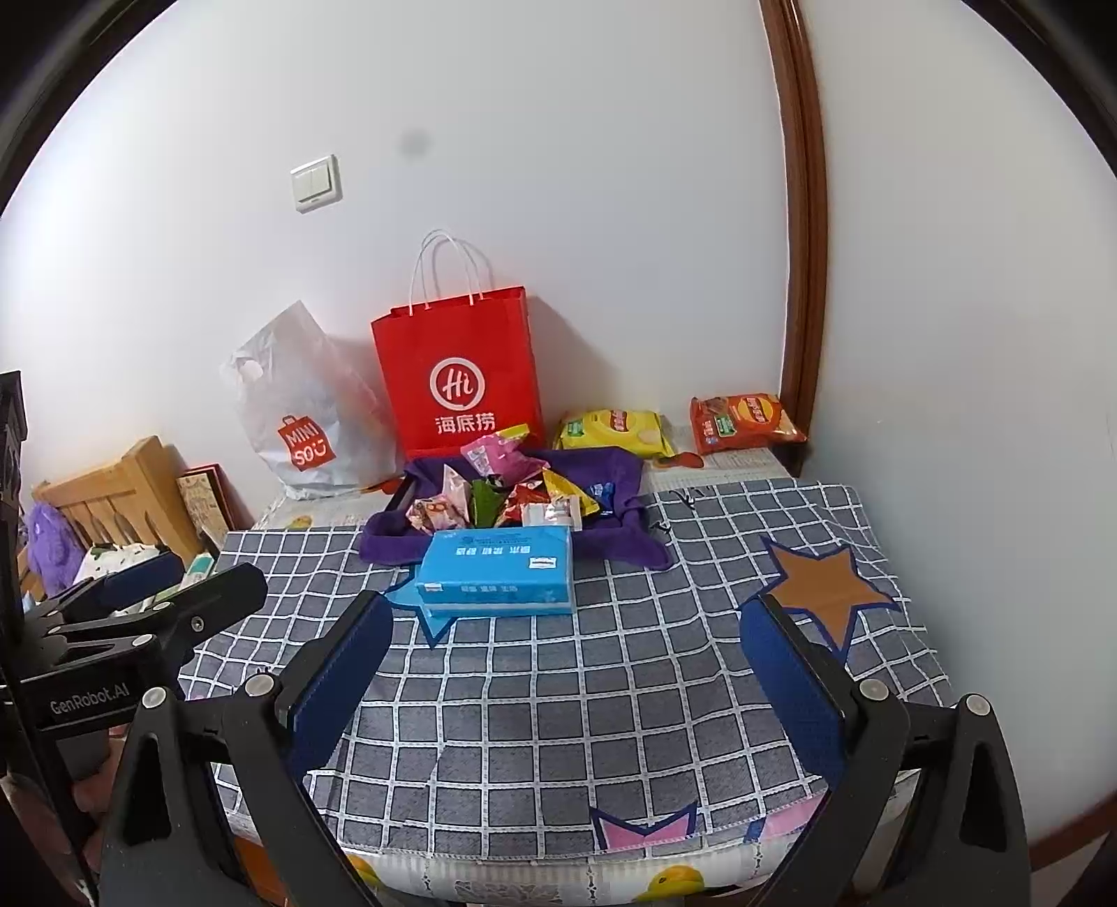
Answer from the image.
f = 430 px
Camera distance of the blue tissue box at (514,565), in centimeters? Maybe 41.2 centimeters.
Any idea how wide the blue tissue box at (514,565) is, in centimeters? Looks like 9.0 centimeters.
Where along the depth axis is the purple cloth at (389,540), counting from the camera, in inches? Somewhere near 19.4 inches.
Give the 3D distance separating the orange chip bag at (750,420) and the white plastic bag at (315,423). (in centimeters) They're about 70.9 centimeters apart.
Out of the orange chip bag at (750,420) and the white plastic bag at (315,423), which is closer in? The nearer one is the white plastic bag.
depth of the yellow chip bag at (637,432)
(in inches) 26.9 inches from the camera.
